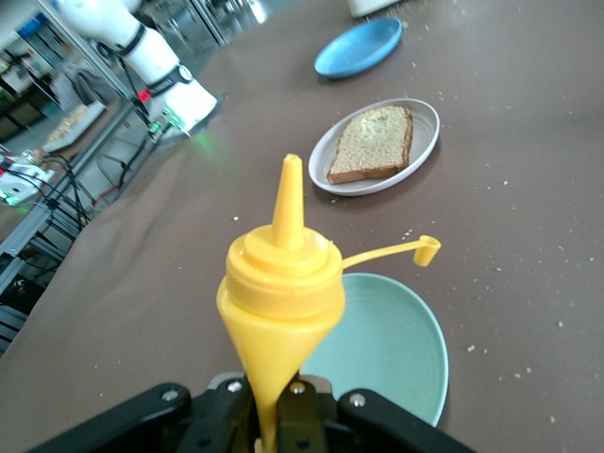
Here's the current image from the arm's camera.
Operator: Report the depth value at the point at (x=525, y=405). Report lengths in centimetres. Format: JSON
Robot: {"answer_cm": 26.9}
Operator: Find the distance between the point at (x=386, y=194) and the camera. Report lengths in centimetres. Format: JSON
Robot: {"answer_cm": 48.3}
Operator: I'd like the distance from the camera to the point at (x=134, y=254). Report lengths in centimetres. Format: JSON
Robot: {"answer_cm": 71.1}
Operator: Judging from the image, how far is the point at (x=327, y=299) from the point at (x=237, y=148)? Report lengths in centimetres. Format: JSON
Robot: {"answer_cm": 72.5}
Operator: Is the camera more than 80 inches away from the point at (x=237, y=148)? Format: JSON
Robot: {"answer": false}
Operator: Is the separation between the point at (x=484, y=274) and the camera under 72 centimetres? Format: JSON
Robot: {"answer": true}
